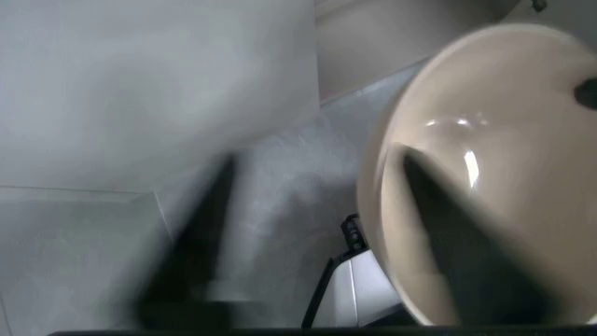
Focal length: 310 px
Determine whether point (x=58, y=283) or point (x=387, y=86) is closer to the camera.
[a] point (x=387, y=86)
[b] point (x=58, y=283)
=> [b]
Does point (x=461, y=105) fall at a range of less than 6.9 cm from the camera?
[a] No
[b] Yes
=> [a]
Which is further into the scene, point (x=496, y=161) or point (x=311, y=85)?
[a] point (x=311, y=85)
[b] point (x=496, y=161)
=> [a]
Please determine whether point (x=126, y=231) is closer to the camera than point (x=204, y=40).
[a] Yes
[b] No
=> [b]
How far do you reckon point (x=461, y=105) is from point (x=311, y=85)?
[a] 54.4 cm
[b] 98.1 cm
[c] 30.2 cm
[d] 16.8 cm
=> [c]
